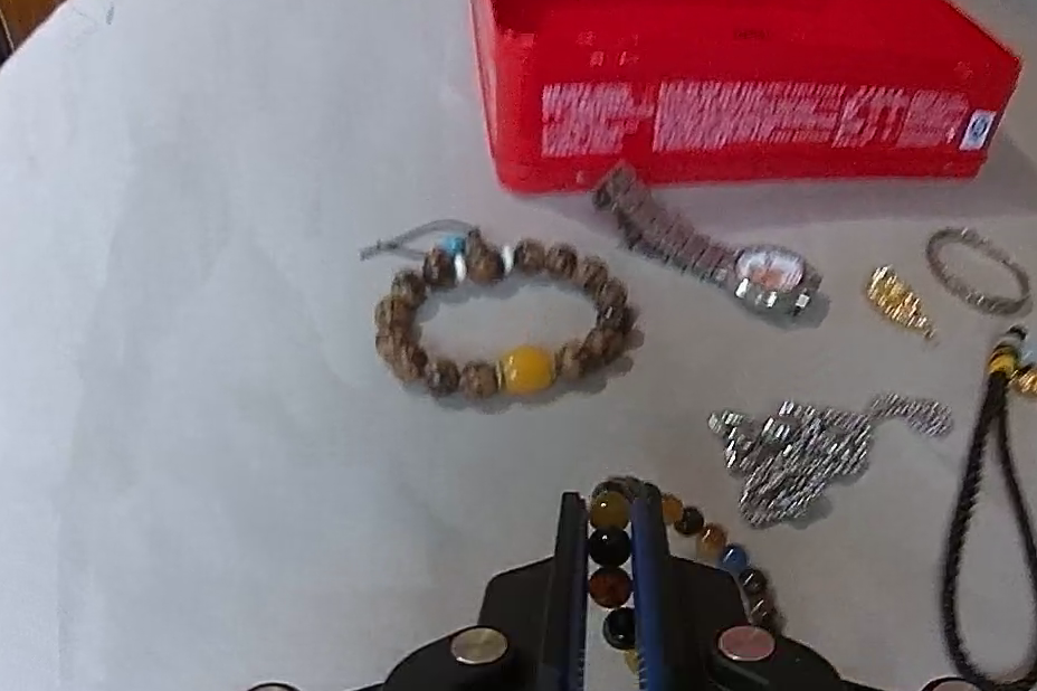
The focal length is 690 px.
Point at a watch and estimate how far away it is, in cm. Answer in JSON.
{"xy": [766, 277], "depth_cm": 23.7}
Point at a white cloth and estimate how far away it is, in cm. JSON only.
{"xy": [102, 460], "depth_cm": 17.1}
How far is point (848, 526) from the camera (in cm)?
18.1
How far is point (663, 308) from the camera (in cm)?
23.3
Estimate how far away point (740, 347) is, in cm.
22.4
